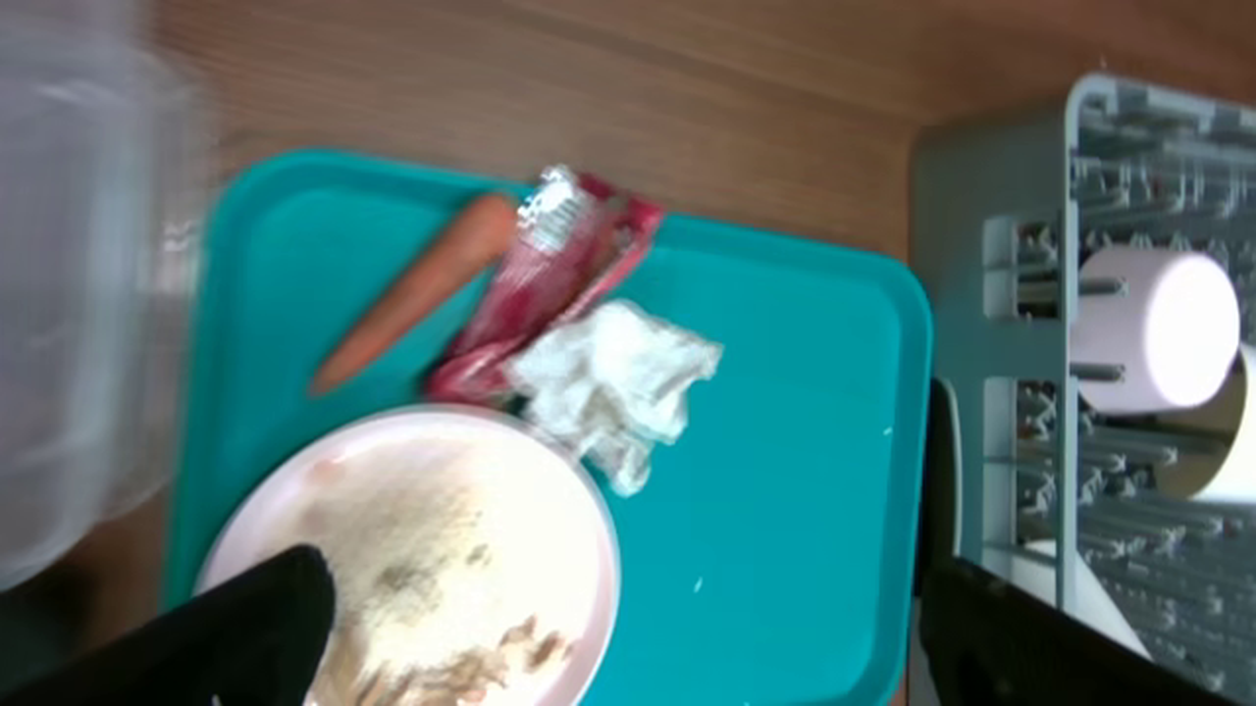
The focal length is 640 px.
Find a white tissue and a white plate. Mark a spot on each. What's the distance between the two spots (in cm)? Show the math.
White tissue: at (609, 371), depth ≈ 30.3 cm
White plate: at (407, 424), depth ≈ 28.9 cm
Difference across the image ≈ 9.4 cm
Depth difference = 30.3 − 28.9 = 1.4 cm
Distance = √(difference across the image² + depth difference²) = √(9.4² + 1.4²) = 9.5 cm
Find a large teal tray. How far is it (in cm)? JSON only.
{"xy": [766, 528], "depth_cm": 39.0}
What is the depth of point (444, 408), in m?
0.293
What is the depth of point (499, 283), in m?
0.312
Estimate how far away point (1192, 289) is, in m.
0.397
